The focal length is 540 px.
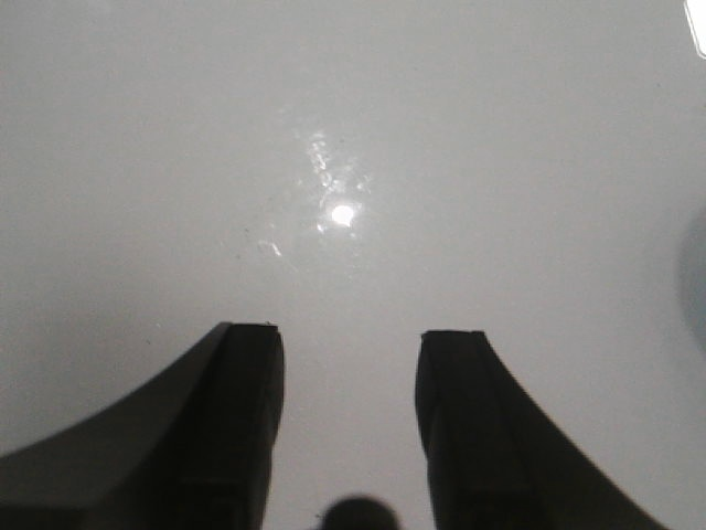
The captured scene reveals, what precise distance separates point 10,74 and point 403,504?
1.437 ft

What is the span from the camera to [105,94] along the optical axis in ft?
1.407

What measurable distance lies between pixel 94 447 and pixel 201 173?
33.8 centimetres

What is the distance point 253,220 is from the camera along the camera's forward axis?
373mm

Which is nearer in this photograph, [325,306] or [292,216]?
[325,306]

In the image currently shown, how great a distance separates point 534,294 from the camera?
343 mm

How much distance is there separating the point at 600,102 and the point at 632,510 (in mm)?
400

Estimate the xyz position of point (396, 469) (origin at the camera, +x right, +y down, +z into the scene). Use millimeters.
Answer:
(23, 126, 298)

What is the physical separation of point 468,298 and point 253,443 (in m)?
0.275

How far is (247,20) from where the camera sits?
0.464 metres

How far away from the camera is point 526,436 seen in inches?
3.21

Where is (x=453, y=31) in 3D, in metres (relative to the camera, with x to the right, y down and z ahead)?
(0.083, -0.173, 0.450)

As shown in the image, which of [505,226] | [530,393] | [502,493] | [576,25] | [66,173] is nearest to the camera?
[502,493]

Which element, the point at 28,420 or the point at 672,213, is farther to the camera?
the point at 672,213

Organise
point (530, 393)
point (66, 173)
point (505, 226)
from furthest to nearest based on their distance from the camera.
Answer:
point (66, 173) → point (505, 226) → point (530, 393)

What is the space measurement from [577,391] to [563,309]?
0.050 m

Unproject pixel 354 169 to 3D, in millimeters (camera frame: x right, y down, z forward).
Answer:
(1, -51, 390)

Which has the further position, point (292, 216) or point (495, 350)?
point (292, 216)

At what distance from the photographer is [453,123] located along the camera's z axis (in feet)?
1.334

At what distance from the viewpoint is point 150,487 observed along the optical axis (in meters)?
0.069

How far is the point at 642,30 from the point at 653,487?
0.347 meters

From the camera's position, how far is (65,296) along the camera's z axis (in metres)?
0.350

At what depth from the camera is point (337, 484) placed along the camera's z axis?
29.6 centimetres
